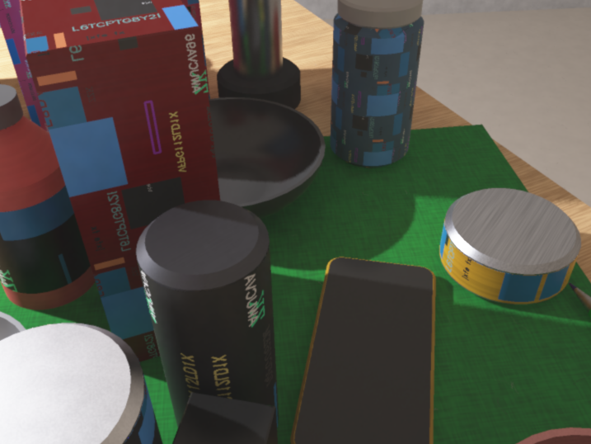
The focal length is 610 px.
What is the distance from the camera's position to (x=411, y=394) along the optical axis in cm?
33.2

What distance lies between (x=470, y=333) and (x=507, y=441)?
7.1 cm

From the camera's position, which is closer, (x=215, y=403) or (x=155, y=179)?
(x=215, y=403)

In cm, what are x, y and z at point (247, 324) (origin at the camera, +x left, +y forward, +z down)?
(1.9, 24.7, 4.1)

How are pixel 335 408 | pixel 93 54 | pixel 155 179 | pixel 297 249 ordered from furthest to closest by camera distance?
pixel 297 249 > pixel 335 408 > pixel 155 179 > pixel 93 54

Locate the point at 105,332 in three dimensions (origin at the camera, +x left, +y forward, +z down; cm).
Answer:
(7.4, 23.9, 4.3)

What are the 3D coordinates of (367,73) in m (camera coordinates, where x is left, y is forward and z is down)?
(-0.053, 0.451, -0.109)

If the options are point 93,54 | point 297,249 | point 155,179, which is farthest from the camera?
point 297,249

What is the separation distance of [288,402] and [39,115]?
357 mm

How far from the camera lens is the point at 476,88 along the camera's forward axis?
2.527 m

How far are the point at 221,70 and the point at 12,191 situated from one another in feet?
0.942

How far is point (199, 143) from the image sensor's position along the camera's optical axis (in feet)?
0.935

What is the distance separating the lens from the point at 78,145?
0.864 feet

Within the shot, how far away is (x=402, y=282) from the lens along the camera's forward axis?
0.396m

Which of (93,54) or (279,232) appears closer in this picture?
(93,54)

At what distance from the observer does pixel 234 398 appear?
0.271 m

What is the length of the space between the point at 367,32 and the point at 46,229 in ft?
0.828

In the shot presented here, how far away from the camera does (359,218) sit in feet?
1.509

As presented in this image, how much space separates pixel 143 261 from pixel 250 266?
0.041 metres

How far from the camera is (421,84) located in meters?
2.562

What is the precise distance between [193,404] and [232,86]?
0.363 meters

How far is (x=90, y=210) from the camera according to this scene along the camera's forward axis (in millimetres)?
285
